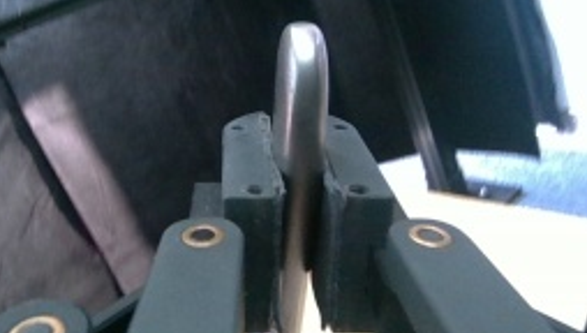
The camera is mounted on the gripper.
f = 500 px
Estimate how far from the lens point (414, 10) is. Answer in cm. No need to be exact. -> 144 centimetres
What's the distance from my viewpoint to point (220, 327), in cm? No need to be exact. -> 6 centimetres
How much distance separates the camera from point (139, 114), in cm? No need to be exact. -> 123 centimetres
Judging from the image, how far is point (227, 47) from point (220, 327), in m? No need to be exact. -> 1.33 metres
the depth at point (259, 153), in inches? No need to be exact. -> 4 inches
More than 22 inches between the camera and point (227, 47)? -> Yes
